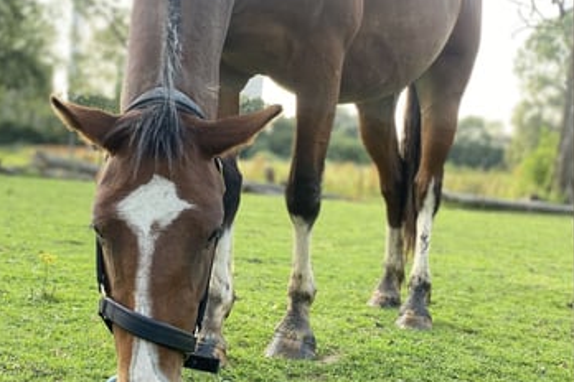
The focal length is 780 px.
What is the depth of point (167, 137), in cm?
135.2
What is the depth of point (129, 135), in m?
1.370
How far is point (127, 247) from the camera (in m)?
1.315
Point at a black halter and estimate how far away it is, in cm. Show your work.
Position in the image: (131, 315)
Opposite edges: (157, 88), (160, 344)
Size in the image = sqrt((160 - 157)**2 + (344 - 88)**2) = 256 px
Actual size ~ 42.4 cm
Distance from the camera = focal length * actual size / size in the image = 780 * 42.4 / 256 = 129.2 cm
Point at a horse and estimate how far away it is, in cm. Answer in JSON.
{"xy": [294, 23], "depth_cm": 193.2}
